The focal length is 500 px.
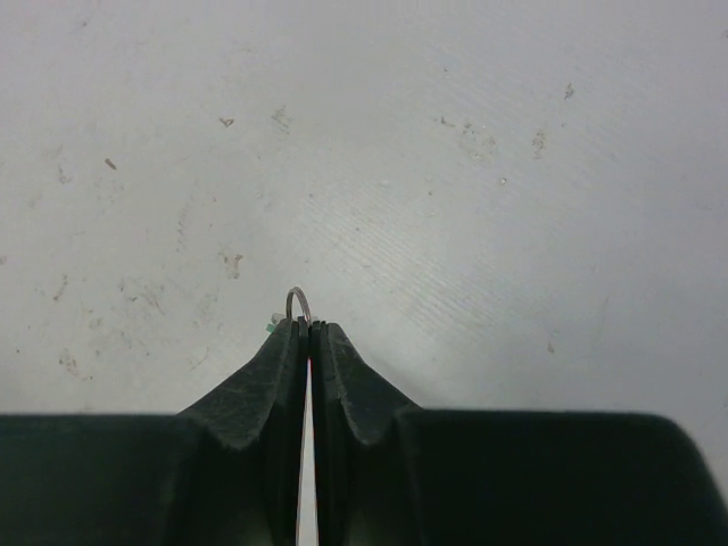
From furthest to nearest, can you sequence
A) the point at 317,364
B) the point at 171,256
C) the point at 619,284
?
the point at 171,256 > the point at 619,284 > the point at 317,364

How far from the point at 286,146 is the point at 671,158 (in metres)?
0.211

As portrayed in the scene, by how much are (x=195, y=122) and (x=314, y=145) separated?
3.49 inches

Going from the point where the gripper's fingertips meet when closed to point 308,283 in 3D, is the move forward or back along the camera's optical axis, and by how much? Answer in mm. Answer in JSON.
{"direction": "forward", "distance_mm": 142}

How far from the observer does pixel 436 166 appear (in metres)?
0.287

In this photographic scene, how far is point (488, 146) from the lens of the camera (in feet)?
0.930

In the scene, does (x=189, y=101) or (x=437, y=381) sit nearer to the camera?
(x=437, y=381)

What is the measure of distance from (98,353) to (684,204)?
34.9 cm

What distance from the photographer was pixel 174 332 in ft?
0.988

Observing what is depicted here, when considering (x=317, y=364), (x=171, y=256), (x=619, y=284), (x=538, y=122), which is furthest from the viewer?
(x=171, y=256)

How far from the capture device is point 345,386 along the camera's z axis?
93mm

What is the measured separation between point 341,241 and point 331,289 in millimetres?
29

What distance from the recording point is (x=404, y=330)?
0.902 ft

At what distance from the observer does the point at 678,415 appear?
24.5 centimetres

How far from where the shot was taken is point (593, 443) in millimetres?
33

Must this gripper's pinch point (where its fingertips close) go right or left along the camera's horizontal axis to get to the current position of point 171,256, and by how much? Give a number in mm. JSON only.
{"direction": "left", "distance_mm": 108}

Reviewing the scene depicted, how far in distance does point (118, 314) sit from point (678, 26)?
0.365 metres

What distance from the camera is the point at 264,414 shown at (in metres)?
0.077

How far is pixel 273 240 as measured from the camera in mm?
299

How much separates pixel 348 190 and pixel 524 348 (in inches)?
5.17

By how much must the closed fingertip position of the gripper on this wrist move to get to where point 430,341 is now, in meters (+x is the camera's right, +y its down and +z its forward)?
(0.052, 0.019, 0.123)

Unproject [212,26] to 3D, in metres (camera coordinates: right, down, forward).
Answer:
(-0.106, -0.172, 0.335)

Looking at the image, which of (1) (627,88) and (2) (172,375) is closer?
(1) (627,88)

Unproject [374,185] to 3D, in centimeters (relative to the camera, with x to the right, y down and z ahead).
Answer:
(0.6, -5.1, 29.2)

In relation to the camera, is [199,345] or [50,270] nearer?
[199,345]

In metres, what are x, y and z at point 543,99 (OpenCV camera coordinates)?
(0.098, -0.096, 0.282)

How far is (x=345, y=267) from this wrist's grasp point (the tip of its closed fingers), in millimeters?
141
